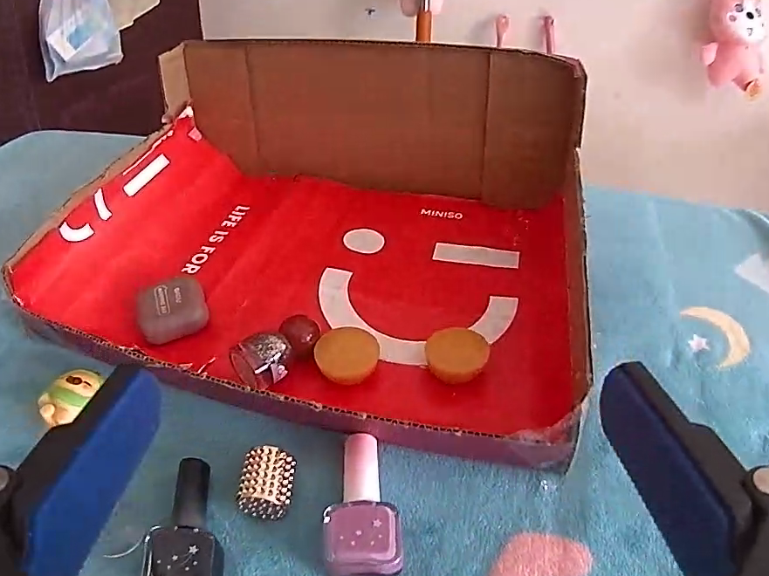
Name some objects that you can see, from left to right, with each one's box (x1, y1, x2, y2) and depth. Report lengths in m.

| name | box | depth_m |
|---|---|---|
| red cardboard box | [3, 41, 592, 467] | 0.469 |
| small yellow toy | [38, 369, 105, 427] | 0.244 |
| gold studded cylinder | [237, 445, 296, 520] | 0.223 |
| dark red ball | [278, 315, 322, 360] | 0.304 |

